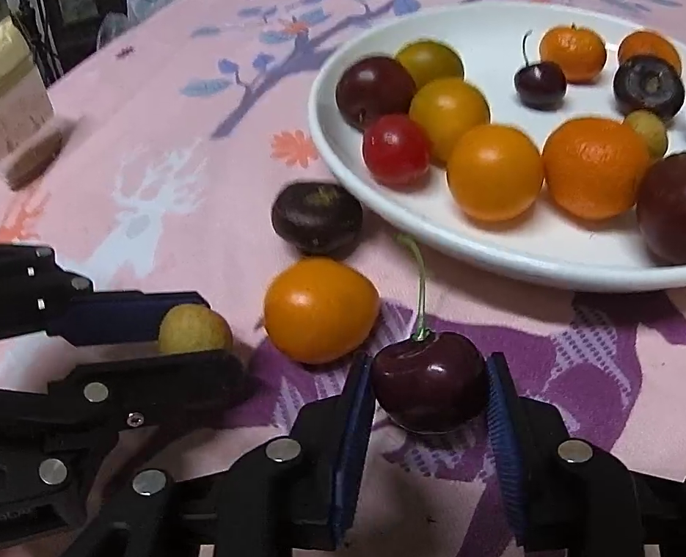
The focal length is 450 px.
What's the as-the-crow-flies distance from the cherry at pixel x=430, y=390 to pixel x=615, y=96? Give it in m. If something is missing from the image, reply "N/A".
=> That's roughly 0.208 meters.
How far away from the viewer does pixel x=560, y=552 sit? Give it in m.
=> Its depth is about 0.101 meters.
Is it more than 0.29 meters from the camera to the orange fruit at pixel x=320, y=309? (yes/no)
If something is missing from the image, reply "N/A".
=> No.
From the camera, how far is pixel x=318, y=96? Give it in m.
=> It's about 0.207 meters away.
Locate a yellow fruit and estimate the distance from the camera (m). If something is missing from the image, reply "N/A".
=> x=193, y=331, 0.136 meters
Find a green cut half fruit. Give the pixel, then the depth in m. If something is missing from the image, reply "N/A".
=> N/A
